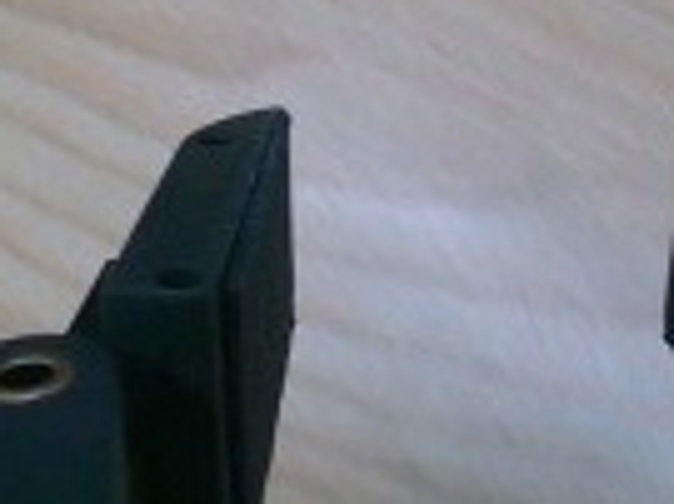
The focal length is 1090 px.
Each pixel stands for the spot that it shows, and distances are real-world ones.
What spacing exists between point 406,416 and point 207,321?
0.252ft

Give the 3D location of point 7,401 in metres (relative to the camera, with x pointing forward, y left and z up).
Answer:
(0.073, 0.021, -0.010)

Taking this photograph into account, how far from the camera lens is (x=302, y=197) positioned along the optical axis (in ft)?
0.557

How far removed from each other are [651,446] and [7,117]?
0.117m

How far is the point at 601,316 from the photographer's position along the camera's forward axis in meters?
0.153

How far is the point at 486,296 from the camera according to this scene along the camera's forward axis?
0.157m

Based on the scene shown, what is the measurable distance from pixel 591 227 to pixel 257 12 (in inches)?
2.79

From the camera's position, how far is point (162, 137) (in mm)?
179

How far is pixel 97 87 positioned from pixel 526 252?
0.259 feet

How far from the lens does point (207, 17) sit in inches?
7.49

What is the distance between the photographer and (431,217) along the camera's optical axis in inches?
6.49

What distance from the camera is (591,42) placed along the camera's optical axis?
0.176 meters

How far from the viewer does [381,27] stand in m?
0.184

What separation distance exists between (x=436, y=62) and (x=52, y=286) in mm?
71

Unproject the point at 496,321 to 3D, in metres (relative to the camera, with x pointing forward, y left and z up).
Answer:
(0.155, -0.023, -0.010)

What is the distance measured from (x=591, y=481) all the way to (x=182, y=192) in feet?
0.252

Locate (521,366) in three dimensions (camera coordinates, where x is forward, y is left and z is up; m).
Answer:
(0.151, -0.026, -0.016)

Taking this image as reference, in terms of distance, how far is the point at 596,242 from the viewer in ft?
0.521
